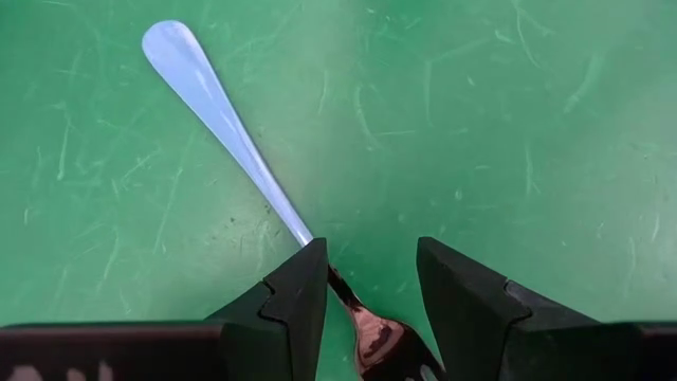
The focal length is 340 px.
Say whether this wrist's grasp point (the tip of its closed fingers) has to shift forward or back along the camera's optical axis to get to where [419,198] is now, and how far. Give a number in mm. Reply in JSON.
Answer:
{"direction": "forward", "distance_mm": 22}

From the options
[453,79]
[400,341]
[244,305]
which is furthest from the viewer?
[453,79]

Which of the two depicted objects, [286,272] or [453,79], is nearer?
[286,272]

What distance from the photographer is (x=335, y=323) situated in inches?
4.82

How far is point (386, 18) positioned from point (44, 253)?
0.158 metres

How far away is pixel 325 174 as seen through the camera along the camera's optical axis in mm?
131

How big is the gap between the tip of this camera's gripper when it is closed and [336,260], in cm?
2.1

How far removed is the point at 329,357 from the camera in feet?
0.394

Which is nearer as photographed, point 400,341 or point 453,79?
point 400,341

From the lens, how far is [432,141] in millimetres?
136

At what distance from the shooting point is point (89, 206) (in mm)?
123

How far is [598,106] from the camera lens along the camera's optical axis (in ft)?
0.472

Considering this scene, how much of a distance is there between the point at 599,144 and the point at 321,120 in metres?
0.115

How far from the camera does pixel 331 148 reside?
0.133 meters

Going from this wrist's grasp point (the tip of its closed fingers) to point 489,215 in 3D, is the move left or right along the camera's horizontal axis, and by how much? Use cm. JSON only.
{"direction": "right", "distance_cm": 4.7}

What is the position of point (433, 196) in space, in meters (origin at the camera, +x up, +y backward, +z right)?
(-0.001, -0.132, 0.035)

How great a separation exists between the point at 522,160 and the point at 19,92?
196 mm

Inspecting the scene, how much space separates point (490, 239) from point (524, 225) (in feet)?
0.049

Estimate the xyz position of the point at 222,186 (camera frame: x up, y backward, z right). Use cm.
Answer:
(0.3, -12.7, -4.4)

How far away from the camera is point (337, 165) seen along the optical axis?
13.2 centimetres

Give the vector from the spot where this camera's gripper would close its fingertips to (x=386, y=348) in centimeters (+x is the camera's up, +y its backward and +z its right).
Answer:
(-3.6, -1.1, 0.6)

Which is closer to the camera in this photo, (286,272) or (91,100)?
(286,272)

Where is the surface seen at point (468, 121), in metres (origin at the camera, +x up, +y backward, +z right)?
(0.029, -0.139, 0.051)

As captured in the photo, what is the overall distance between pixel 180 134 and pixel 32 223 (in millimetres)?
60

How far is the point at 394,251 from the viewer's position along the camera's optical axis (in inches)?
5.04

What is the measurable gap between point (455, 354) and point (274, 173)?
3.36 inches

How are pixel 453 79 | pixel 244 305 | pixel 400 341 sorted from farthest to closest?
pixel 453 79
pixel 400 341
pixel 244 305
